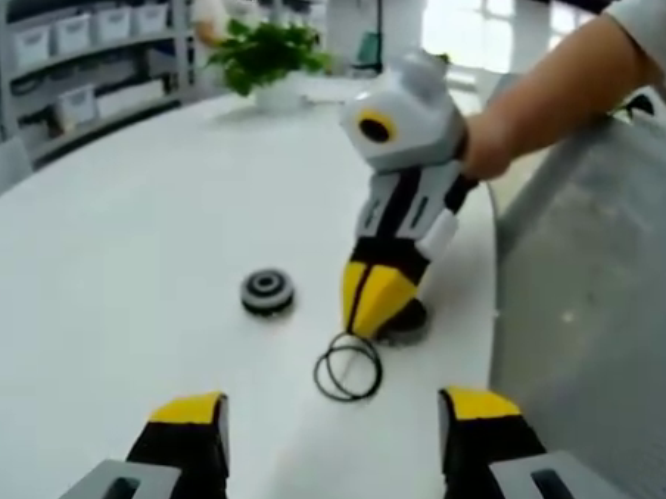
### What is the depth value of the table at (x=69, y=256)?
292 millimetres.

### What is the depth value of the spot at (x=265, y=434)?
158 millimetres.

### What is the depth value of the spot at (x=429, y=390)?
183 millimetres.

### What is the depth value of the spot at (x=270, y=277)?
243 millimetres.

### What is the depth value of the spot at (x=466, y=43)?
3432 millimetres.

### What is the depth value of the spot at (x=181, y=36)?
1807 millimetres.

